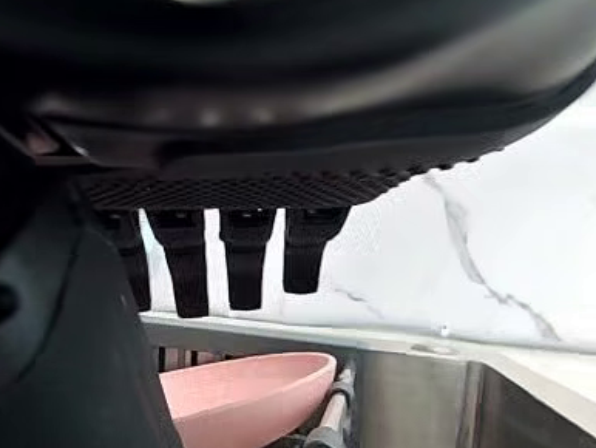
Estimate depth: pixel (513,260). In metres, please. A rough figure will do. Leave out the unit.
0.48

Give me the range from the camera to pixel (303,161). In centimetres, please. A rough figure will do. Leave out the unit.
7

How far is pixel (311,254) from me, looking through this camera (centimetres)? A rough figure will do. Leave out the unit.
15

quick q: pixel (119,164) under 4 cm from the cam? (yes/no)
no

